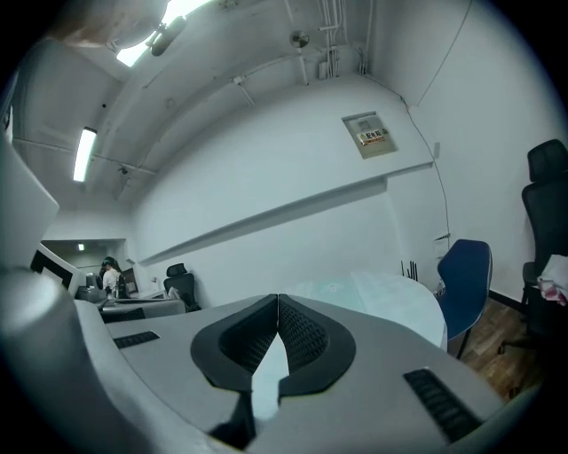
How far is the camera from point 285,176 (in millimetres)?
1253

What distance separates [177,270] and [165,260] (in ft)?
2.393

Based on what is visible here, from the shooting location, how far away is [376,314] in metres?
0.411

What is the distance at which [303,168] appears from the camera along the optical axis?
1210 mm

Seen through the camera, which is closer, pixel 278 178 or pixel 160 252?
pixel 278 178

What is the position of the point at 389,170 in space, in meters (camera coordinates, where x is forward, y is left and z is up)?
(1.005, -0.987, 0.532)

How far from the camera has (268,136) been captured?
129.9 centimetres

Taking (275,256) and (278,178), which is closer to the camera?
(278,178)

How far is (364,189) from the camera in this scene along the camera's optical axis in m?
1.208

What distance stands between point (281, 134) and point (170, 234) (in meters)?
2.077

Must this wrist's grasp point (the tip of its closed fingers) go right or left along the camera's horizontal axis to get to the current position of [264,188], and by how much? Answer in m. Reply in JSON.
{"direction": "left", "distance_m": 0.187}

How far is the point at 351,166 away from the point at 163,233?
2738 mm

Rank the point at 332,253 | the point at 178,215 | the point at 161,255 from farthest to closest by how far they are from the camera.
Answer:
the point at 161,255 → the point at 178,215 → the point at 332,253

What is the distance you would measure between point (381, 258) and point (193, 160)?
2.648 meters

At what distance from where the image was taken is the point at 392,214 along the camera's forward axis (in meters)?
1.129

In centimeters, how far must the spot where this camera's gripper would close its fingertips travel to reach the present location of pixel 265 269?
142.7

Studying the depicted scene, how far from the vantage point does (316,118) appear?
1.169 meters

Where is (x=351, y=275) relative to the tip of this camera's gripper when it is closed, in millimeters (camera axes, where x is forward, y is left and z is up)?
(768, -500, -291)

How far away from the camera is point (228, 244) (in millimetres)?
1585

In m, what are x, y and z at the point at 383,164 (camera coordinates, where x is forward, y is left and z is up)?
(1.017, -0.943, 0.594)

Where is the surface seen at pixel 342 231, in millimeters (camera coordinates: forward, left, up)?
(1264, -582, -42)

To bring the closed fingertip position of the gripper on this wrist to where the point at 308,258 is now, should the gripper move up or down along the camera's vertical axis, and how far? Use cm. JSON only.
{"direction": "down", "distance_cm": 26.5}

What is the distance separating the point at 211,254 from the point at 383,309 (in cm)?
184.5

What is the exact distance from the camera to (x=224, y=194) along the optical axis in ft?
4.693

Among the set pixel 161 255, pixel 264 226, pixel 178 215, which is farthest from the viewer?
pixel 161 255

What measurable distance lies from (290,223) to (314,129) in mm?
1020
